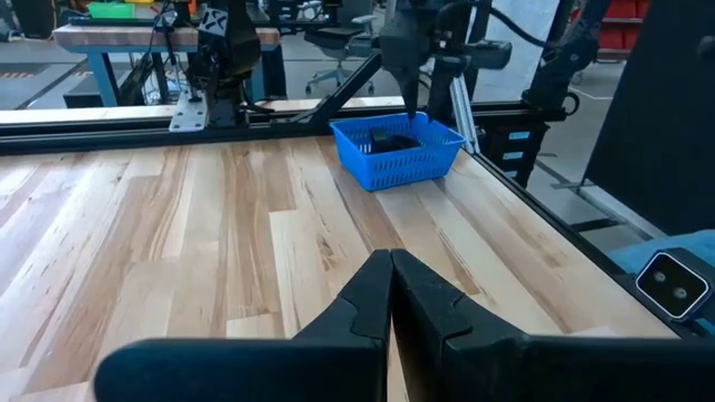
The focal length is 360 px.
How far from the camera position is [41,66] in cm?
369.7

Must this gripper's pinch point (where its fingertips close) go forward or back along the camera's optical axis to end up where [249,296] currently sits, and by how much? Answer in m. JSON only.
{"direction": "forward", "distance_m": 0.201}

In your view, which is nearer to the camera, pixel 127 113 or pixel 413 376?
pixel 413 376

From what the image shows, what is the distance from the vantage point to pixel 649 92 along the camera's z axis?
168.5cm

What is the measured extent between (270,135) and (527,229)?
0.397m

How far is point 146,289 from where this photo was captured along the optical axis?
31.1cm

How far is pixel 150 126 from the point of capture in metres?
0.565

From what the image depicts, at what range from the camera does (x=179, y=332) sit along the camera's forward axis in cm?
27.7

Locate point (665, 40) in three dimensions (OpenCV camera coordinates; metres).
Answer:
(1.357, -0.726, 1.591)

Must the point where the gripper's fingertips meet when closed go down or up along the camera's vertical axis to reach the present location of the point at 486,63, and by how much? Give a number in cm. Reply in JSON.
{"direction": "up", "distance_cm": 16.7}

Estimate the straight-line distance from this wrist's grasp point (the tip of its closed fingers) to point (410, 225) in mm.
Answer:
303

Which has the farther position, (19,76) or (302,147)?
(19,76)

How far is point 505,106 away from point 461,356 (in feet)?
2.426

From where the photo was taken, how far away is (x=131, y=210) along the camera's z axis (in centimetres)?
40.5

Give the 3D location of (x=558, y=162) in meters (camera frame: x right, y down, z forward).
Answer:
(1.334, -0.281, 2.422)

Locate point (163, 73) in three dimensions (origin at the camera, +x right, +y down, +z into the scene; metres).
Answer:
(-1.341, -0.897, 2.454)

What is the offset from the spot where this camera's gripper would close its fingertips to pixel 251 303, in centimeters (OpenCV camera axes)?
(-10.1, 6.5, 19.5)

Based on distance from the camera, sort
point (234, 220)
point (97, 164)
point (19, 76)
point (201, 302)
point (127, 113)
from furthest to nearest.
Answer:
point (19, 76) > point (127, 113) > point (97, 164) > point (234, 220) > point (201, 302)

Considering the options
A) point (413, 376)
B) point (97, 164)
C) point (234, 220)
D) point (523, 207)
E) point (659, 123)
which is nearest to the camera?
point (413, 376)

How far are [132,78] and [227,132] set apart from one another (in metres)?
1.536

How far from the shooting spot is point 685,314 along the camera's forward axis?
291mm

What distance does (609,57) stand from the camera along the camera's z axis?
150.09 inches

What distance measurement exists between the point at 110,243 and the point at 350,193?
0.262 m

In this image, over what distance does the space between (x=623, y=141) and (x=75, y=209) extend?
224.8 cm

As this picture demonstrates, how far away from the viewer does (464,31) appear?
0.400m

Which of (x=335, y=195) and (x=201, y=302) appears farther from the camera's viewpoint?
(x=335, y=195)

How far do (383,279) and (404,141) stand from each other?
1.512ft
